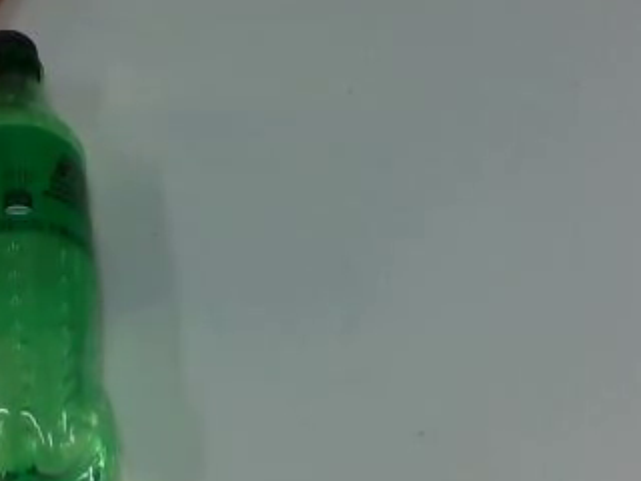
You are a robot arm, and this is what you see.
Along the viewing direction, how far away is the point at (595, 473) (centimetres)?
45.1 cm.
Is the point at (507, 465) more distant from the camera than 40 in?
No.
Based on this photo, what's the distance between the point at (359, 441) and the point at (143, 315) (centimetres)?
10.5 cm.
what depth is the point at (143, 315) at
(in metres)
0.495 m.
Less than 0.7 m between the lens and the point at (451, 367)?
Yes.
